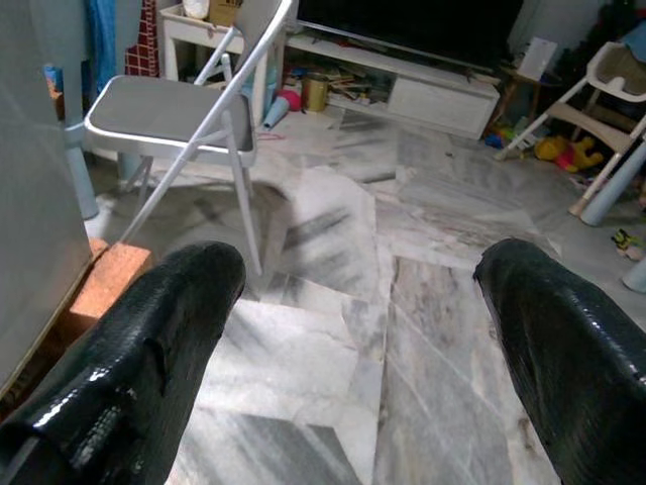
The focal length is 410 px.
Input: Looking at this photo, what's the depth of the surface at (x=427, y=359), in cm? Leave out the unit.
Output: 105.8
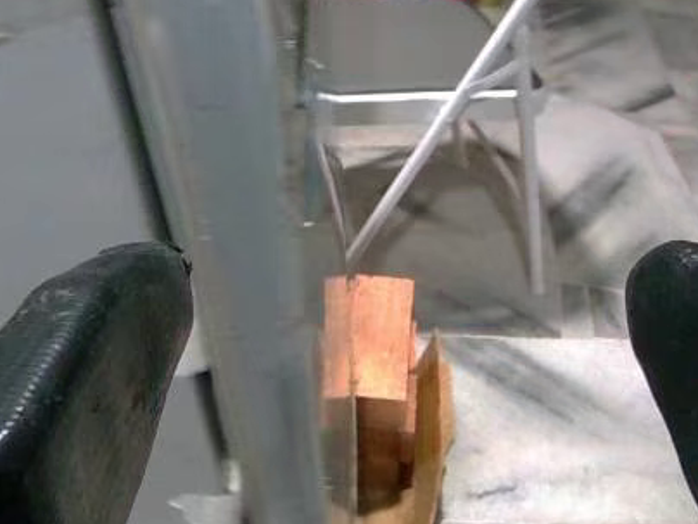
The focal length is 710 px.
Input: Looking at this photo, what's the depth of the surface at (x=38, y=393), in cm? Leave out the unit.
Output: 6.4
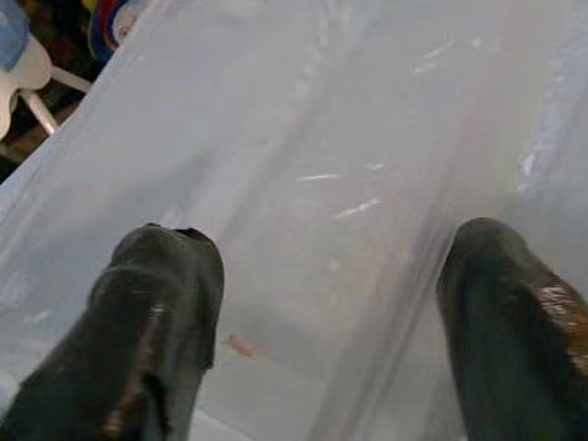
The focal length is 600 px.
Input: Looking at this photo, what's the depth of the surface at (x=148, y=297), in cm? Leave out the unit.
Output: 7.1
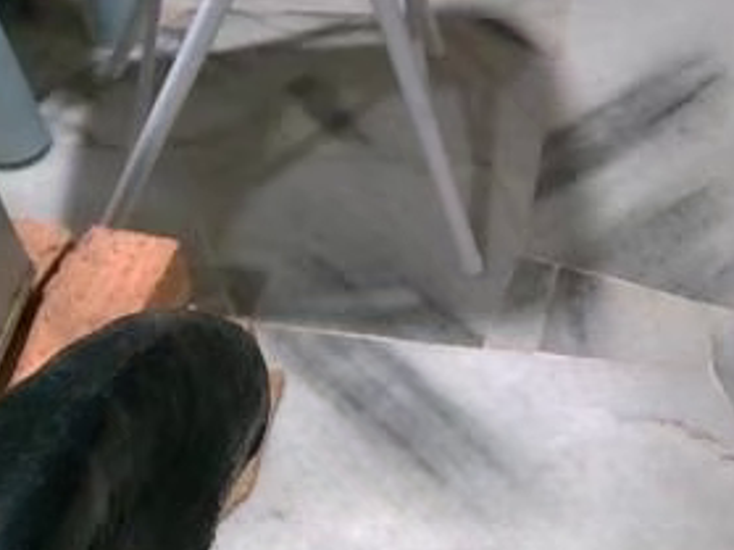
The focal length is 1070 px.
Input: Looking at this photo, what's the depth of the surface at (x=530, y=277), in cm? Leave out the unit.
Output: 108.3
